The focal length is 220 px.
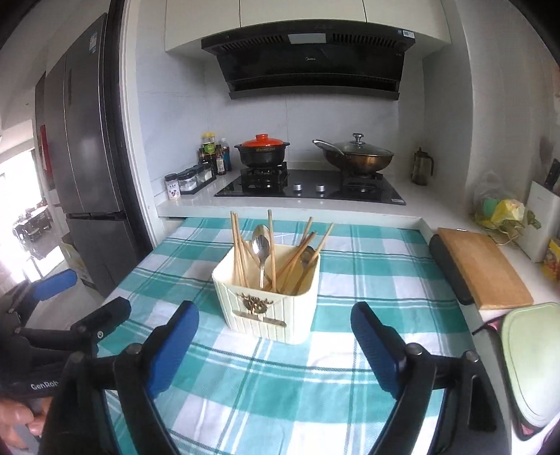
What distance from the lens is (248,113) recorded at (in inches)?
45.40

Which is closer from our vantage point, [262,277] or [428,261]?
[262,277]

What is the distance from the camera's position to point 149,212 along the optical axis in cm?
81.6

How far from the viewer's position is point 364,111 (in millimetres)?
1023

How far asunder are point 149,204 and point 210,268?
484 millimetres

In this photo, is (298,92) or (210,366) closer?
(210,366)

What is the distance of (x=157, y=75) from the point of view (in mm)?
698

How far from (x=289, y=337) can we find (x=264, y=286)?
10.4 cm

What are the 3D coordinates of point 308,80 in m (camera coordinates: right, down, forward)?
(0.146, -0.732, 0.924)

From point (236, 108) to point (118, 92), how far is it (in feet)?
2.328

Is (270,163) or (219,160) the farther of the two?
(219,160)

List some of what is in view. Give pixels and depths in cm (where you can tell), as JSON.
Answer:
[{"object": "spoon", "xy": [261, 247], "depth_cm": 41.1}, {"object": "pale green board", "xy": [534, 356]}]

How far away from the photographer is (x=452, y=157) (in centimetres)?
71.2

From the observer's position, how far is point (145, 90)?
662mm

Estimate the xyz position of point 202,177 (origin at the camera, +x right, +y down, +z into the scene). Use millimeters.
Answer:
(-382, -249, 1033)

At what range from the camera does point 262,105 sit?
3.680ft

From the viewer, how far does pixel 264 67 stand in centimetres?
87.7

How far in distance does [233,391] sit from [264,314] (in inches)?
5.51
